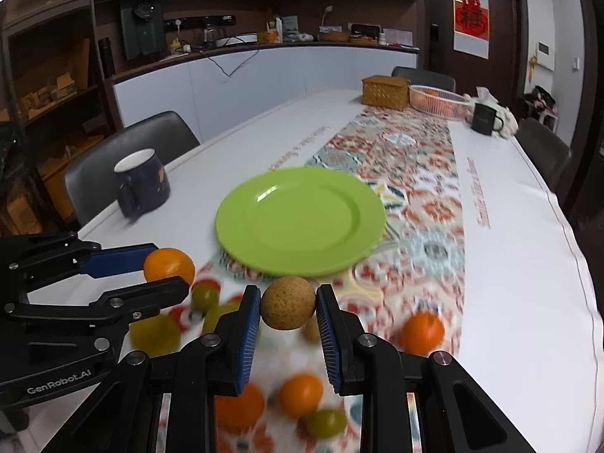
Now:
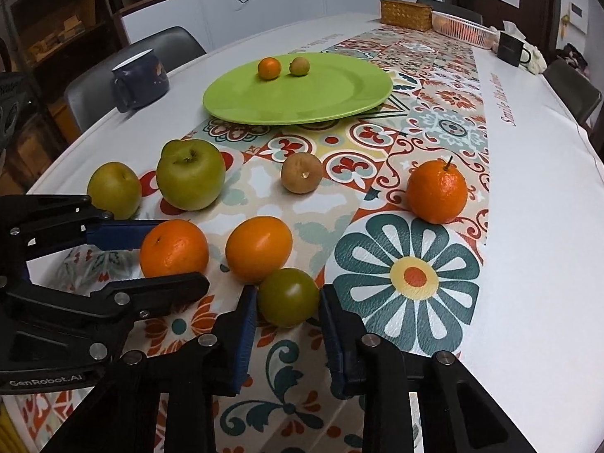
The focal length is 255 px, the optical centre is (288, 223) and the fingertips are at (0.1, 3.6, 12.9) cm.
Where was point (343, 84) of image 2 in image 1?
[341, 211]
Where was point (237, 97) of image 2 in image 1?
[246, 227]
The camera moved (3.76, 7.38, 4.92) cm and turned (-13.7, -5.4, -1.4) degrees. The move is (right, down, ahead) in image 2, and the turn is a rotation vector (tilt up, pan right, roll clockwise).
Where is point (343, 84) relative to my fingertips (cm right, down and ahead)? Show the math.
Same point in image 1: (341, 211)
Lens distortion: too large to triangulate
Depth by eye ≈ 26.5 cm
Right of the camera ≈ 6.6 cm
Down from the camera ≈ -16.4 cm
Offset = (right, down, depth) - fingertips = (6.6, -16.4, 26.5) - (0.1, 3.6, 12.9) = (6.5, -20.0, 13.6) cm
Between the fingers? no
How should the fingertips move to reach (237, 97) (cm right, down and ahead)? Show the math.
Same point in image 1: (246, 227)
Lens distortion: too large to triangulate
Depth by eye ≈ 27.2 cm
Right of the camera ≈ -6.1 cm
Down from the camera ≈ -15.0 cm
Offset = (right, down, depth) - fingertips = (-6.1, -15.0, 27.2) - (0.1, 3.6, 12.9) = (-6.2, -18.6, 14.3) cm
Between the fingers? no
